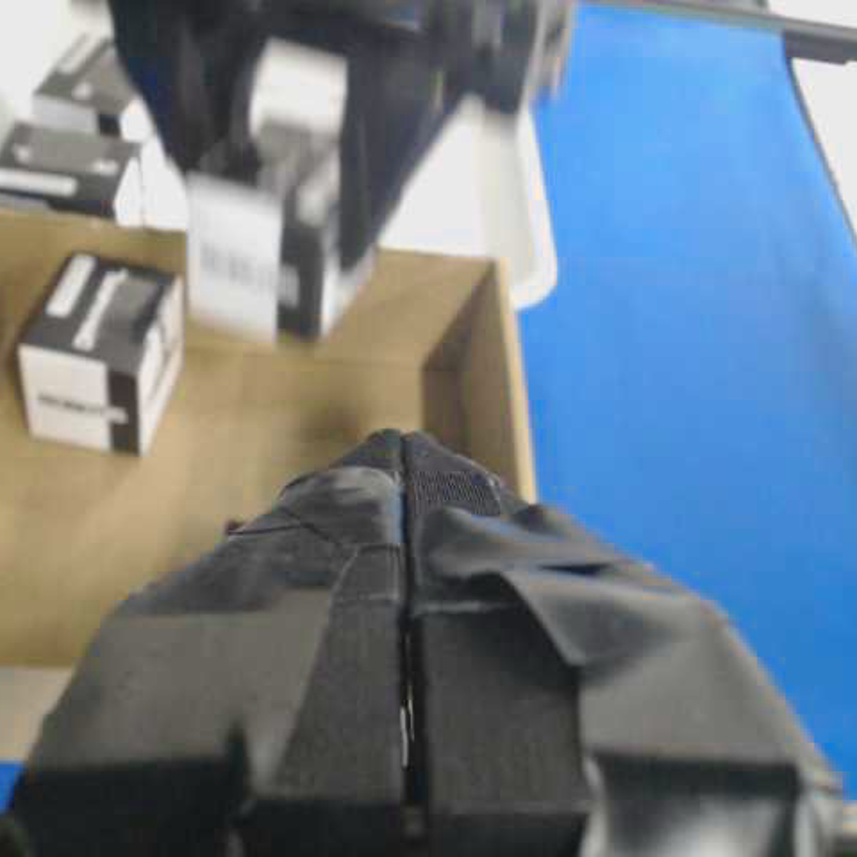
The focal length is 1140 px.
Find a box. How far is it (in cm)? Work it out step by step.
Location: (104, 343)
Opposite edges: (79, 444), (120, 263)
Apparent span = √((120 - 79)² + (444 - 263)²) = 186 px
Actual span ≈ 7.7 cm
Distance from the camera = focal length × actual span / apparent span = 1140 × 7.7 / 186 = 47.2 cm
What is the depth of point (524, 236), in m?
0.570
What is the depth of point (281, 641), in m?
0.093
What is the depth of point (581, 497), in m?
0.498
